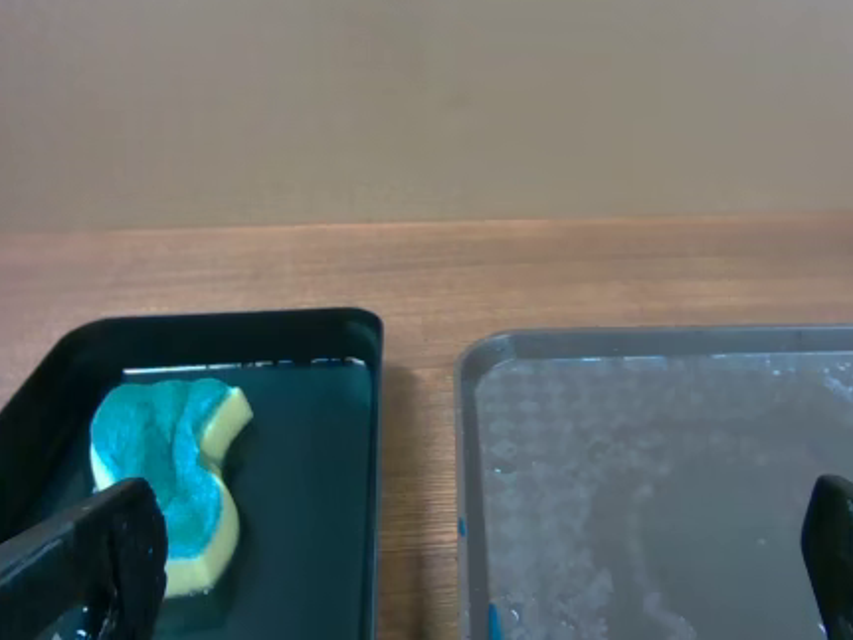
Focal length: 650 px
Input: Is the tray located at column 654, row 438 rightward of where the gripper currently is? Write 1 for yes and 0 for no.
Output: 1
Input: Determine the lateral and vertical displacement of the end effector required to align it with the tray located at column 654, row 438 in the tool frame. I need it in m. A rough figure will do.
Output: You'd move 0.09 m to the right and 0.16 m down.
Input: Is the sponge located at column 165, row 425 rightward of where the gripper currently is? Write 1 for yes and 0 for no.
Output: 0
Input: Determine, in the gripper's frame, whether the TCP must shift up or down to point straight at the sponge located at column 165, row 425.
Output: It's down in the gripper's frame.
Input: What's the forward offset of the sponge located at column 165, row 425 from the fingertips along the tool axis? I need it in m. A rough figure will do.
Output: About 0.18 m.
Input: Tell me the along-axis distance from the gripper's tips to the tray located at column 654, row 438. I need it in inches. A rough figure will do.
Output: 8 in ahead.
